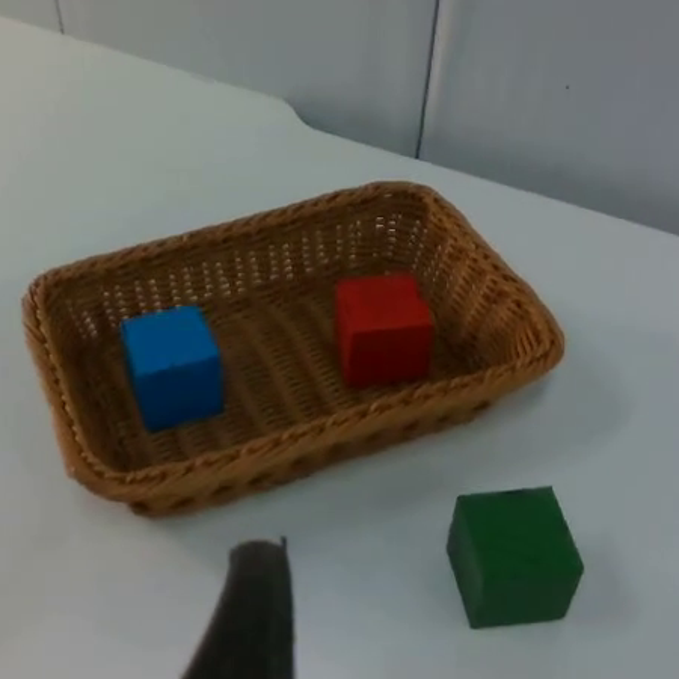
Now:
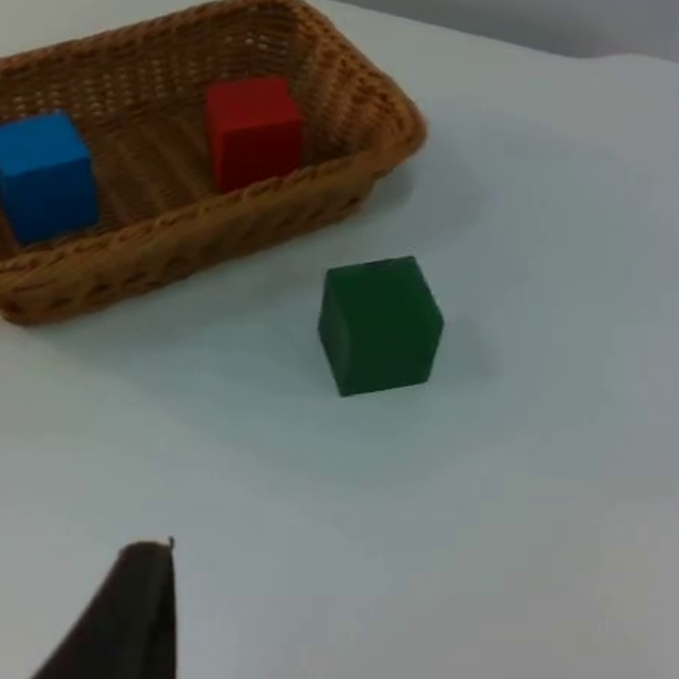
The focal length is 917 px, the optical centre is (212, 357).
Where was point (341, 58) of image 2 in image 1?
[473, 256]
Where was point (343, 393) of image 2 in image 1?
[473, 624]
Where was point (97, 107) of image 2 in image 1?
[227, 288]
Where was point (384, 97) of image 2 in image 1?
[518, 303]
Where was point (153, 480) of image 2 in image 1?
out of view
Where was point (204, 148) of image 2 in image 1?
[330, 333]
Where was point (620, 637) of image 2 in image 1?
out of view
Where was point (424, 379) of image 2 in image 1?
[560, 616]
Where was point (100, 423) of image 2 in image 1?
hidden
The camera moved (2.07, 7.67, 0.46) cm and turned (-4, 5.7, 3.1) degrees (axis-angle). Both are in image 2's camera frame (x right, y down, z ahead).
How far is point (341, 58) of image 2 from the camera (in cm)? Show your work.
Same point in image 1: (473, 256)
Lens distortion: small
Without the rotation = (473, 256) rotated by (4, -5.7, -3.1) degrees = (372, 182)
Parallax in y = 182 − 58 = 124 px
Pixels from centre = 182 − 357 = -175 px
Depth = (focal length × move down − pixels from centre × move ahead) ÷ parallax = (917 × 7.67 − (-175) × 0.46) ÷ 124 = (7033.39 − (-80.5)) ÷ 124 = 7113.89 ÷ 124 = 57.4 cm
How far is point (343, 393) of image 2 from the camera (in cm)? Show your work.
Same point in image 1: (473, 624)
Lens distortion: small
Without the rotation = (473, 624) rotated by (4, -5.7, -3.1) degrees = (385, 539)
Parallax in y = 539 − 393 = 146 px
Pixels from centre = 539 − 357 = 182 px
Depth = (focal length × move down − pixels from centre × move ahead) ÷ parallax = (917 × 7.67 − 182 × 0.46) ÷ 146 = (7033.39 − 83.72) ÷ 146 = 6949.67 ÷ 146 = 47.6 cm
